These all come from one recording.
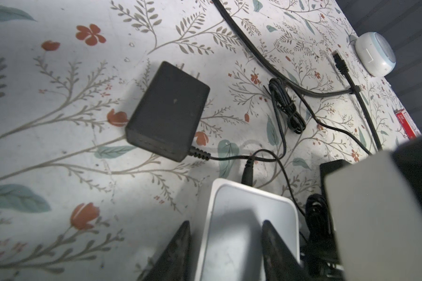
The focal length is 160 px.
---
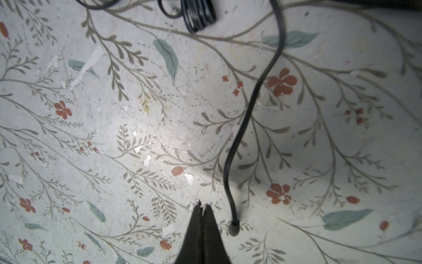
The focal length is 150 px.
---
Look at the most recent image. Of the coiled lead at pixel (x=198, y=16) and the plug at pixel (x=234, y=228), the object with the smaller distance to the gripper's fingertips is the plug.
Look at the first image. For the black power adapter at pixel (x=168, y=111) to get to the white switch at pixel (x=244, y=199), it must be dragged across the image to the right.
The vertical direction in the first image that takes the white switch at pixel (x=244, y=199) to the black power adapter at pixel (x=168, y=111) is up.
